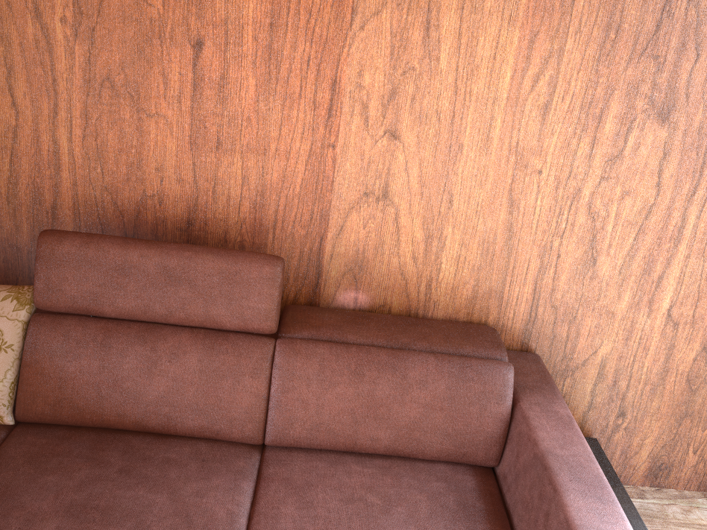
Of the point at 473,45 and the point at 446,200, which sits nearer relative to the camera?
the point at 473,45

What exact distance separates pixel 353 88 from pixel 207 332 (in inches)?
29.5

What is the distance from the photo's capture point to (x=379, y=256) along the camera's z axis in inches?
75.9

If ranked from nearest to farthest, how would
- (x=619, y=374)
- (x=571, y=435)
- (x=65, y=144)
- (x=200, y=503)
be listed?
(x=200, y=503), (x=571, y=435), (x=65, y=144), (x=619, y=374)

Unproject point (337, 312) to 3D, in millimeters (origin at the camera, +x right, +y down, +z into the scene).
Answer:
(-47, 139, 1918)

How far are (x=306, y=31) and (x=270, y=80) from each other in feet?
0.51

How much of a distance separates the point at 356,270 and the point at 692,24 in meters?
1.10

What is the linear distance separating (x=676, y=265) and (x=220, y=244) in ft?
4.40

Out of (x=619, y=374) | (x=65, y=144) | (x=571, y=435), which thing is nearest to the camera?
(x=571, y=435)

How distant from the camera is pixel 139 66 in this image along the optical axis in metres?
1.73

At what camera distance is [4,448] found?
62.5 inches

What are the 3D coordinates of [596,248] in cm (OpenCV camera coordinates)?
(71, -5, 192)

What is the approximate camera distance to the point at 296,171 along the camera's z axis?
1.83 meters

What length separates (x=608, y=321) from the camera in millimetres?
2010

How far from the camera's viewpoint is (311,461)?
1667mm

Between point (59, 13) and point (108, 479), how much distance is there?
1.15m

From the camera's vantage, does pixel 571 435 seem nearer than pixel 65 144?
Yes

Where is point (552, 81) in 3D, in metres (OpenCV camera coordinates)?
(0.53, -0.49, 1.75)

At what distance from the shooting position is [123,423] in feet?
5.49

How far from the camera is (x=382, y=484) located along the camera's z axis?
1609 millimetres

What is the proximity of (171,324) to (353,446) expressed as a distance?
64 cm

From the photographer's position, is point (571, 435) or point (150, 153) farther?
point (150, 153)

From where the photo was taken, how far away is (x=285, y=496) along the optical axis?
5.05 feet
